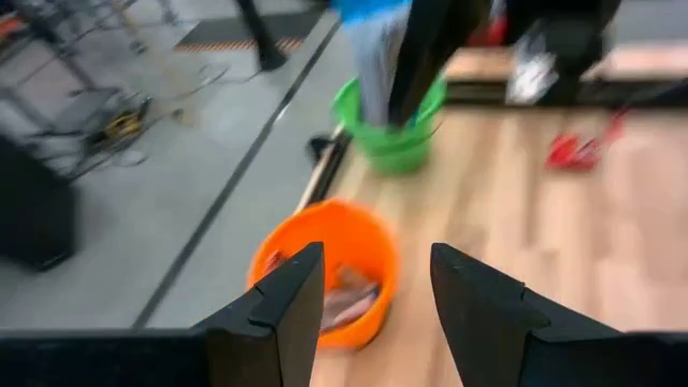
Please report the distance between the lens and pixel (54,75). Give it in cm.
318.9
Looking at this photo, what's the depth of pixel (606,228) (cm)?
45.9
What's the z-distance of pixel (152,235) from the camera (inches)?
73.4
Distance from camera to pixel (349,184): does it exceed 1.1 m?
No
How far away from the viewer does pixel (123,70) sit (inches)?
125.5
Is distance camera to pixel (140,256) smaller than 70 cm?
No
